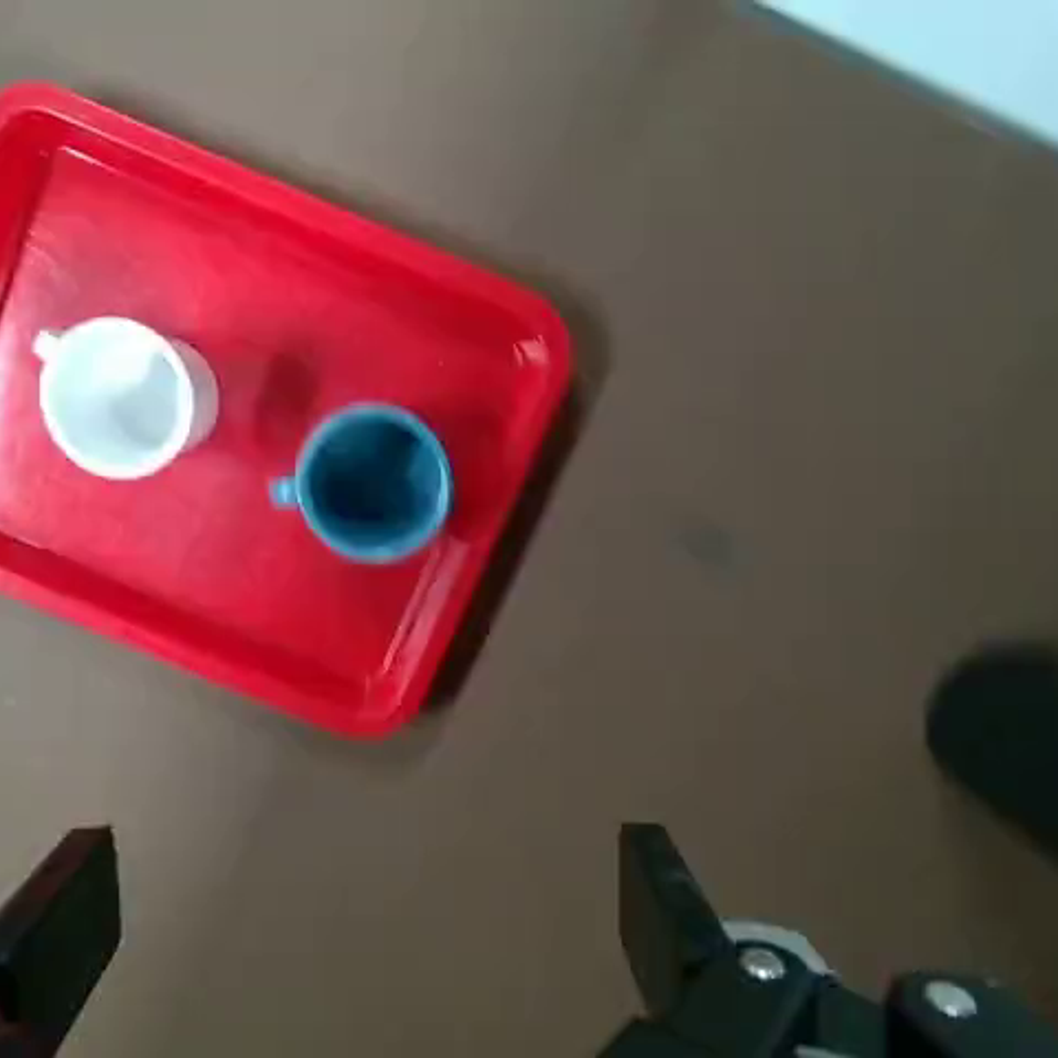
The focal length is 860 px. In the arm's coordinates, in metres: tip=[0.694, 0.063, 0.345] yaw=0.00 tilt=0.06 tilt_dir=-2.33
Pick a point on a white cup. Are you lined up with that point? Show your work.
White cup: pixel (126, 395)
Where the gripper would land: (432, 534)
Offset right in the picture: about -0.162 m
Offset up in the picture: about 0.081 m
Picture right, in the arm's axes = (cos(yaw), sin(yaw)) = (cos(0.00), sin(0.00)) = (1.000, 0.000)
Picture up, in the arm's axes = (-sin(yaw), cos(yaw)) = (0.000, 1.000)
Move = offset right * picture right + offset up * picture up = -0.162 * (1.000, 0.000) + 0.081 * (0.000, 1.000) = (-0.162, 0.081) m
Target = tip + move = (0.694, 0.063) + (-0.162, 0.081) = (0.532, 0.144) m
Distance to move = sqrt((-0.162)^2 + 0.081^2) = 0.181 m
Lined up (within 0.02 m)? 0.181 >= 0.02, so no
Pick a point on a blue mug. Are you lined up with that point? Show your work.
Blue mug: pixel (371, 483)
Where the gripper would land: (432, 534)
Offset right in the picture: about -0.034 m
Offset up in the picture: about 0.030 m
Picture right, in the arm's axes = (cos(yaw), sin(yaw)) = (cos(0.00), sin(0.00)) = (1.000, 0.000)
Picture up, in the arm's axes = (-sin(yaw), cos(yaw)) = (0.000, 1.000)
Move = offset right * picture right + offset up * picture up = -0.034 * (1.000, 0.000) + 0.030 * (0.000, 1.000) = (-0.034, 0.030) m
Target = tip + move = (0.694, 0.063) + (-0.034, 0.030) = (0.660, 0.093) m
Distance to move = sqrt((-0.034)^2 + 0.030^2) = 0.045 m
Lined up (within 0.02 m)? 0.045 >= 0.02, so no
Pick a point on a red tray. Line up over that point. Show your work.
Red tray: pixel (82, 214)
Where the gripper would land: (432, 534)
Offset right in the picture: about -0.190 m
Offset up in the picture: about 0.179 m
Picture right, in the arm's axes = (cos(yaw), sin(yaw)) = (cos(0.00), sin(0.00)) = (1.000, 0.000)
Picture up, in the arm's axes = (-sin(yaw), cos(yaw)) = (0.000, 1.000)
Move = offset right * picture right + offset up * picture up = -0.190 * (1.000, 0.000) + 0.179 * (0.000, 1.000) = (-0.190, 0.179) m
Target = tip + move = (0.694, 0.063) + (-0.190, 0.179) = (0.504, 0.242) m
Distance to move = sqrt((-0.190)^2 + 0.179^2) = 0.261 m
Lined up before moving (within 0.02 m)? 0.261 >= 0.02, so no
